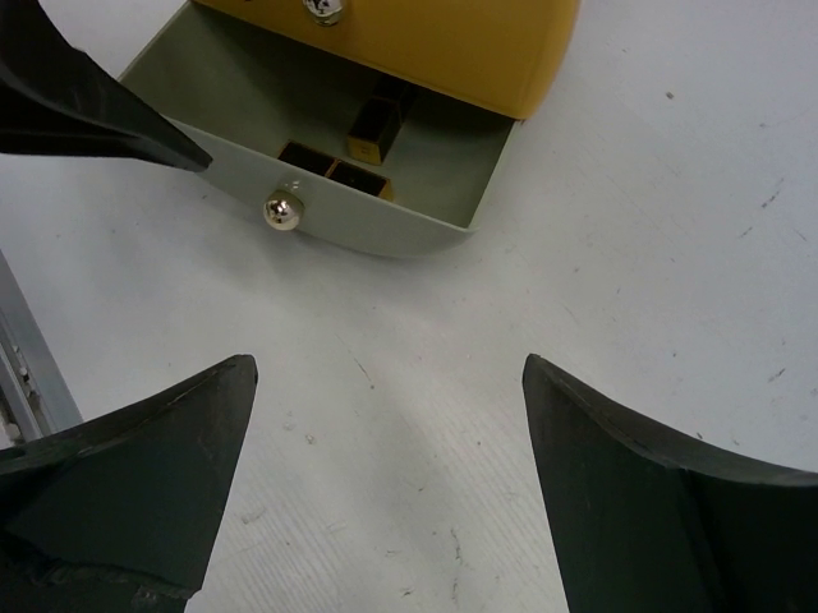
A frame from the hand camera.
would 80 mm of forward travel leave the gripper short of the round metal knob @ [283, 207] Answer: yes
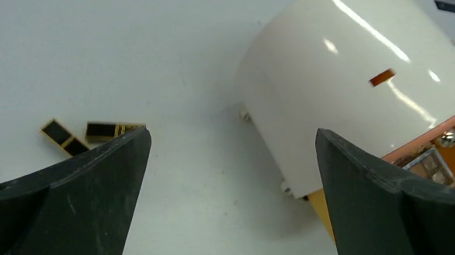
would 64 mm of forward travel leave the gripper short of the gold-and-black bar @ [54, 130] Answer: yes
